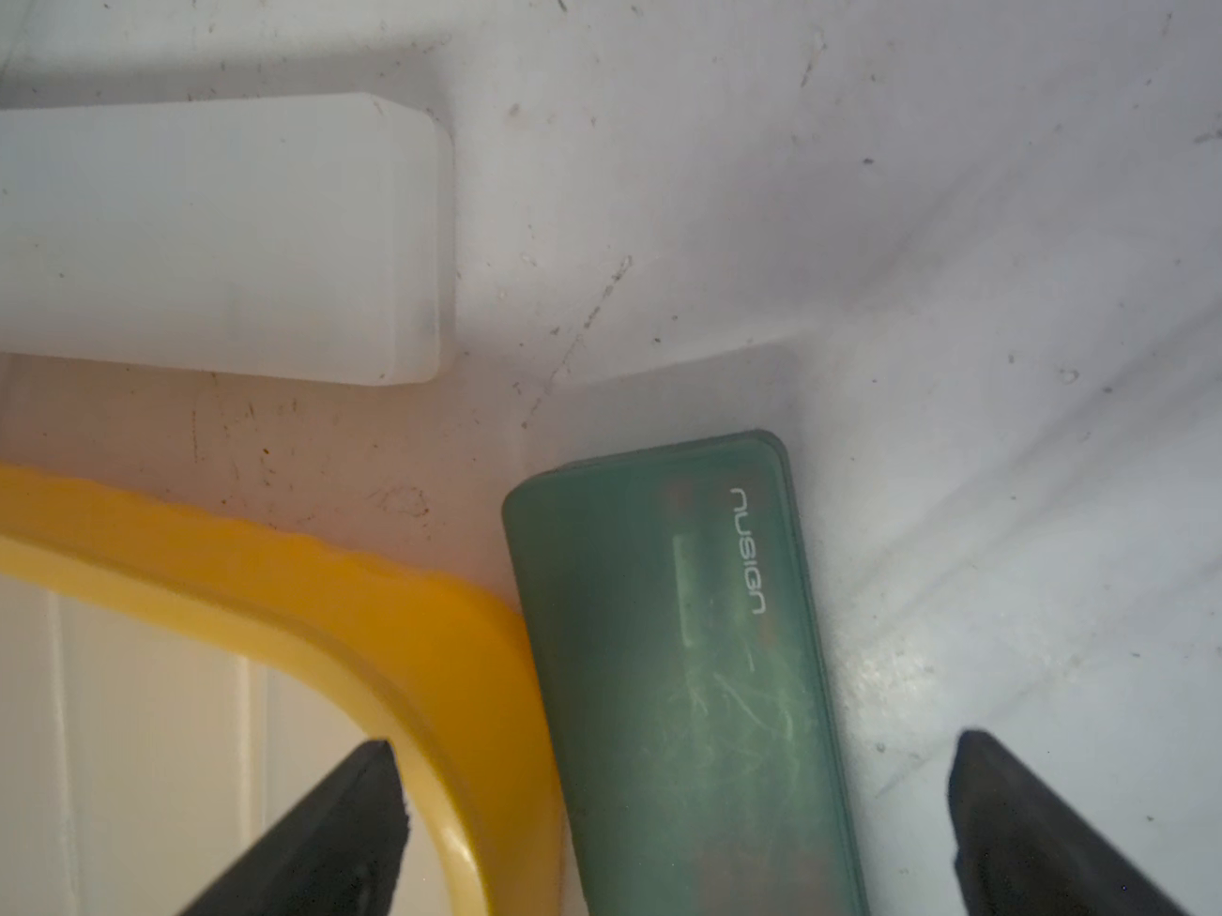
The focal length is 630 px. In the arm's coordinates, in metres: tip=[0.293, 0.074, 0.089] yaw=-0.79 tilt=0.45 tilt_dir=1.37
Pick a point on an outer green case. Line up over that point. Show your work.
Outer green case: pixel (655, 543)
Spot straight below the gripper: (726, 631)
Offset right in the picture ≈ -0.018 m
Offset up in the picture ≈ 0.018 m
Picture right, in the arm's axes = (cos(yaw), sin(yaw)) = (cos(-0.79), sin(-0.79)) = (0.704, -0.710)
Picture up, in the arm's axes = (-sin(yaw), cos(yaw)) = (0.710, 0.704)
Move = offset right × picture right + offset up × picture up = -0.018 × (0.704, -0.710) + 0.018 × (0.710, 0.704) = (0.000, 0.025) m
Goal = tip + move = (0.293, 0.074) + (0.000, 0.025) = (0.293, 0.099) m
Distance to move = √(0.000² + 0.025²) = 0.025 m
Lined up to begin with (within 0.02 m)? 0.025 ≥ 0.02, so no
